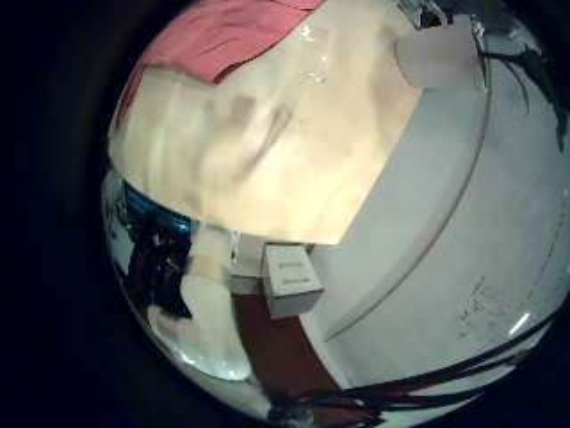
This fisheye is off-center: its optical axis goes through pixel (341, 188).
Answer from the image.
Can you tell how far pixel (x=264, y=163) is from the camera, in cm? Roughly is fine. That's 22 cm.
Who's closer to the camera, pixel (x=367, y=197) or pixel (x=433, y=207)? Looks like pixel (x=433, y=207).
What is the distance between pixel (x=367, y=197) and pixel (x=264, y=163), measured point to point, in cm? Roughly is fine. 79 cm or so.
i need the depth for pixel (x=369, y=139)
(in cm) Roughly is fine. It's about 31 cm away.
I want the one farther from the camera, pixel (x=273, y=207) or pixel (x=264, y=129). pixel (x=273, y=207)
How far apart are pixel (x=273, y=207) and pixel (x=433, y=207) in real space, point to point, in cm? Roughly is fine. They're about 71 cm apart.
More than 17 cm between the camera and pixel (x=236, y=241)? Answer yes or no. yes
